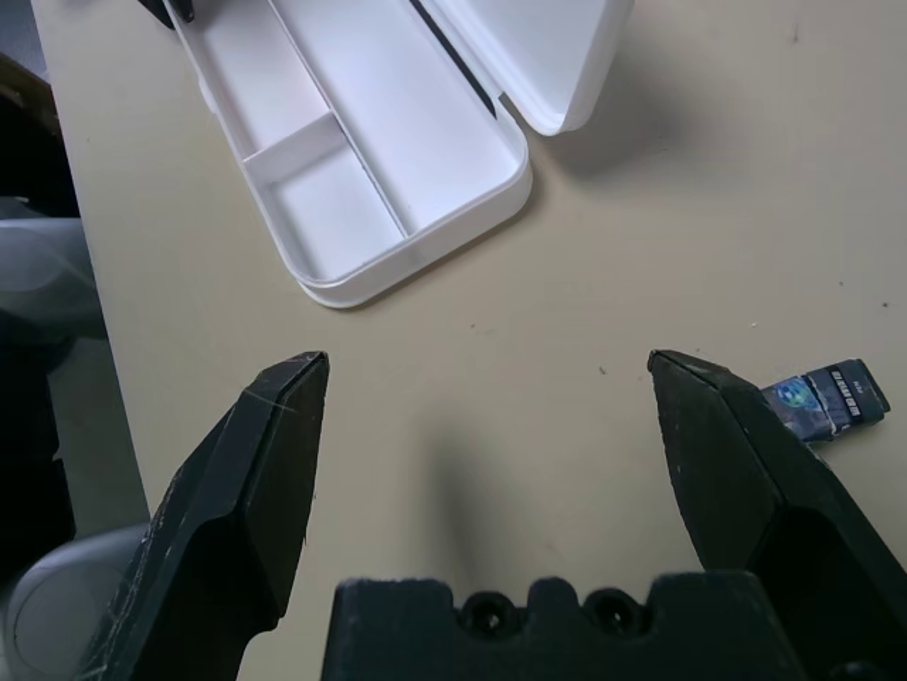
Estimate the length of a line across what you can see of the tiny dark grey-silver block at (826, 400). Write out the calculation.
True size ≈ 1.6 cm
Endpoints: (814, 370), (840, 435)
Apparent size = √((840 − 814)² + (435 − 370)²) = 70 px
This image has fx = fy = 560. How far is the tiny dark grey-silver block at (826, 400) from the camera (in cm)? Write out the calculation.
Depth = focal length × true size / apparent size = 560 × 1.6 / 70 = 12.8 cm
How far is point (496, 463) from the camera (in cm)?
15.6
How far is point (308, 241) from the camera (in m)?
0.191
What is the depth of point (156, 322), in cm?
19.4
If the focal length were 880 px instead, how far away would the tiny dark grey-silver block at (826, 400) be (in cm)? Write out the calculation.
Depth = focal length × true size / apparent size = 880 × 1.6 / 70 = 20.1 cm
